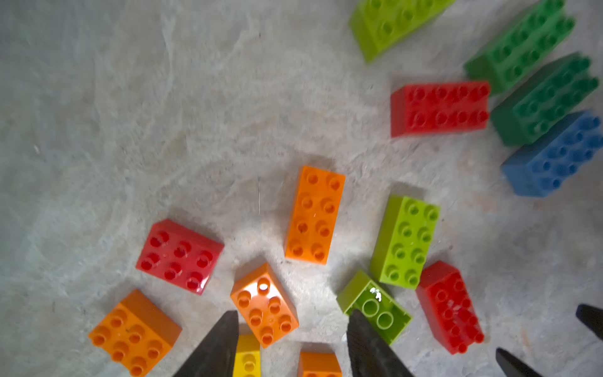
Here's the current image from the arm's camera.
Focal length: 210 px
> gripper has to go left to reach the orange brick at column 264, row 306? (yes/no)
yes
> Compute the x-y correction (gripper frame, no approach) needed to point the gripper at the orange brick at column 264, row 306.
left by 0.8in / down by 1.7in
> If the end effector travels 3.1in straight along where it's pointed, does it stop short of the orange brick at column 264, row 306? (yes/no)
no
